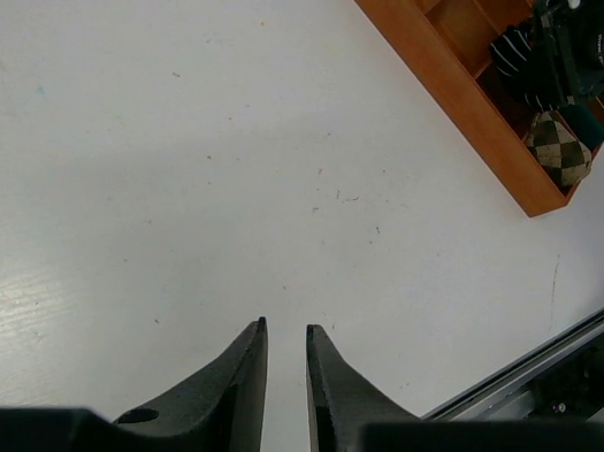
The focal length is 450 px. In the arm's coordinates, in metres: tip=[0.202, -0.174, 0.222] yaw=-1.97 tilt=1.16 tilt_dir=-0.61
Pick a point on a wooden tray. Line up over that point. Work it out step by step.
Wooden tray: at (422, 28)
Spot straight below the gripper: (172, 360)
Gap right in the picture ~ 0.210 m
Gap up in the picture ~ 0.337 m
Picture right, in the arm's axes = (cos(yaw), sin(yaw)) = (cos(-1.97), sin(-1.97)) = (-0.389, -0.921)
Picture up, in the arm's axes = (-sin(yaw), cos(yaw)) = (0.921, -0.389)
Move = gap right * picture right + gap up * picture up = 0.210 * (-0.389, -0.921) + 0.337 * (0.921, -0.389) = (0.229, -0.325) m
New position = tip + move = (0.202, -0.174) + (0.229, -0.325) = (0.431, -0.499) m
Distance to move = sqrt(0.229**2 + (-0.325)**2) = 0.398 m
Already lined up (within 0.02 m)? 0.398 >= 0.02, so no
